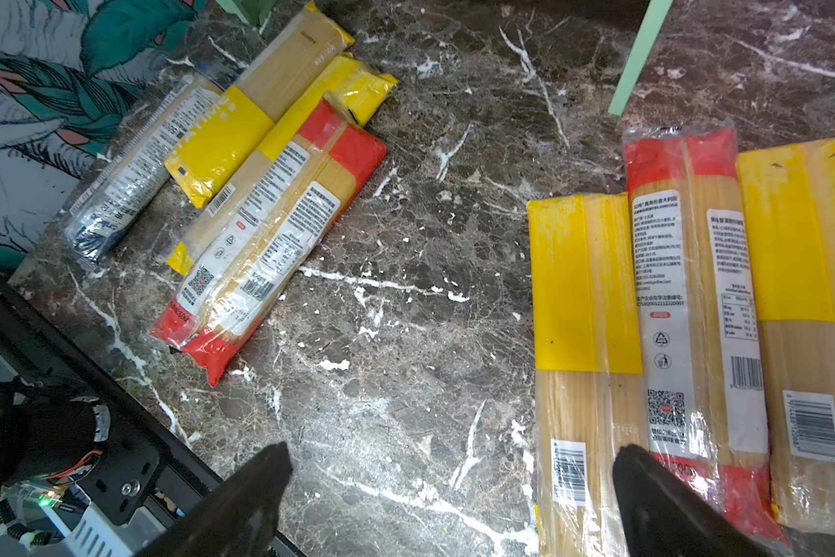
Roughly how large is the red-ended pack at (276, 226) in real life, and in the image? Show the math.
True span ≈ 27.0 cm
Opposite edges: (184, 352), (352, 125)
Span in the image = sqrt((352 - 184)^2 + (352 - 125)^2) = 282 px
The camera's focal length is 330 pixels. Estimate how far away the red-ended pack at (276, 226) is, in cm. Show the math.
Depth = focal length * true span / span in the image = 330 * 27.0 / 282 = 31.6 cm
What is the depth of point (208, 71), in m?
0.417
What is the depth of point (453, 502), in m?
0.272
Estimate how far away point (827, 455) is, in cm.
20.8
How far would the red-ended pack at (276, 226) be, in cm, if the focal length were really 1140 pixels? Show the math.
Depth = focal length * true span / span in the image = 1140 * 27.0 / 282 = 109.1 cm
